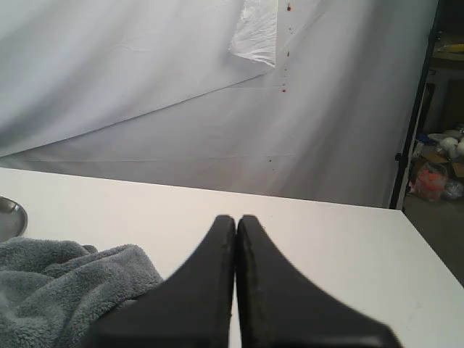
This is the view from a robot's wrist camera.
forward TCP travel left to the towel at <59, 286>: 17.7cm
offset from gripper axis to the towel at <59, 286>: left by 16.1cm / down by 15.5cm
